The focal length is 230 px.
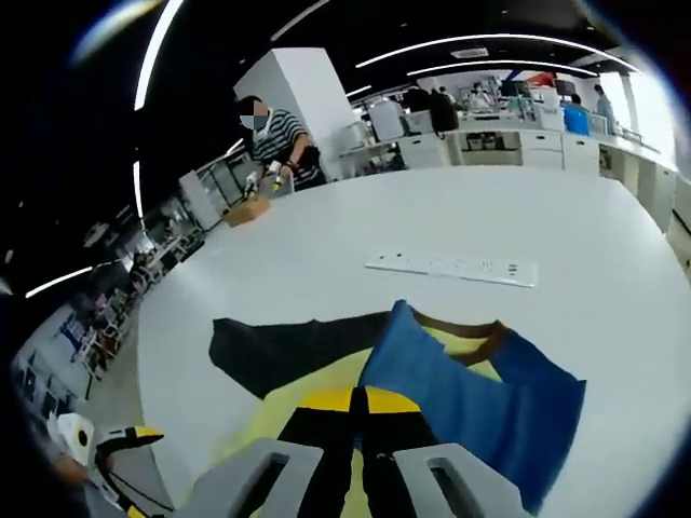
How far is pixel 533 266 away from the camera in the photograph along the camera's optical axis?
0.272m

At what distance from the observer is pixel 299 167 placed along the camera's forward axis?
51.89 inches

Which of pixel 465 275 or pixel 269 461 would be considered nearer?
pixel 269 461

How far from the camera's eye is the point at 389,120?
1.800 m

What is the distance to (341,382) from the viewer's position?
0.249 metres

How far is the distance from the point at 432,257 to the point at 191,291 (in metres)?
0.809

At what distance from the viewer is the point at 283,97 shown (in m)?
1.927

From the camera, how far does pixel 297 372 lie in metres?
0.281

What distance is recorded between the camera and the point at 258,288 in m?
0.508

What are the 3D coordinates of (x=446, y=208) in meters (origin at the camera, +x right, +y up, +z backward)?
(0.216, 0.168, -0.493)

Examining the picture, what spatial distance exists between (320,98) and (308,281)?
9.172 ft

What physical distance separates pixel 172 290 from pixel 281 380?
963 mm

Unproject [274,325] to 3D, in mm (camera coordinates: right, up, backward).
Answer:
(-141, -80, -379)

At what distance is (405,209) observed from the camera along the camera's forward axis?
557 millimetres

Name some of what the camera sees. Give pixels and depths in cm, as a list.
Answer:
- flat white strip [452, 267]: 33.7 cm
- dark sleeve [292, 346]: 32.3 cm
- brown collar [475, 329]: 23.7 cm
- blue sleeve [475, 399]: 17.2 cm

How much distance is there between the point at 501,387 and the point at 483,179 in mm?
618

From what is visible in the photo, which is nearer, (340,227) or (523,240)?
(523,240)

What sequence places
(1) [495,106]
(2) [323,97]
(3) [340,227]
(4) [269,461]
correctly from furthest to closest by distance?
(1) [495,106] → (2) [323,97] → (3) [340,227] → (4) [269,461]
